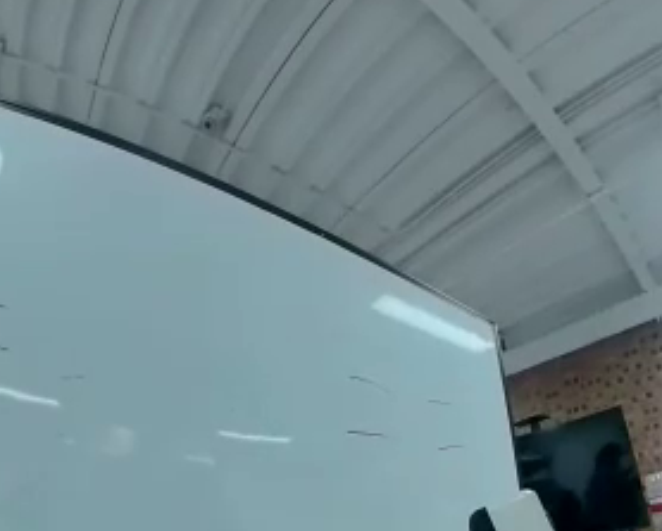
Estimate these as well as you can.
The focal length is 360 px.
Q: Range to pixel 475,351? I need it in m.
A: ~0.7 m
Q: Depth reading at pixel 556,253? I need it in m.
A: ~2.1 m
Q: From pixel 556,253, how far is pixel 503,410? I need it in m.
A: ~1.8 m
